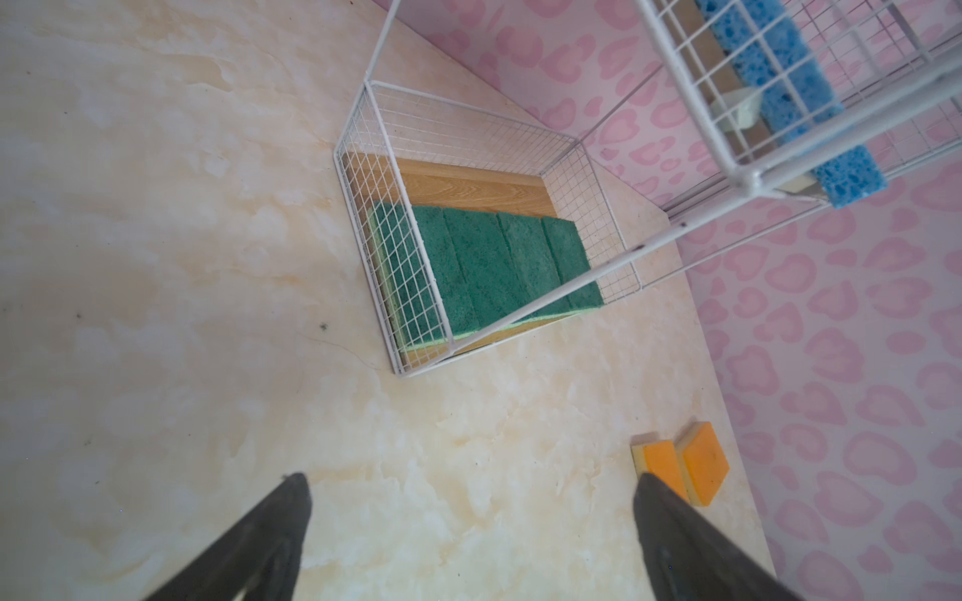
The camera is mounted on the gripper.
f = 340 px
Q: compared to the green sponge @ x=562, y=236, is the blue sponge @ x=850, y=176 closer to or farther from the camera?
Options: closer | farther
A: closer
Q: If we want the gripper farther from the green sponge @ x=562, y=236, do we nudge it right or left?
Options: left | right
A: left
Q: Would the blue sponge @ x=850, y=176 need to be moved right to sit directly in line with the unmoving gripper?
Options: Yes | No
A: No
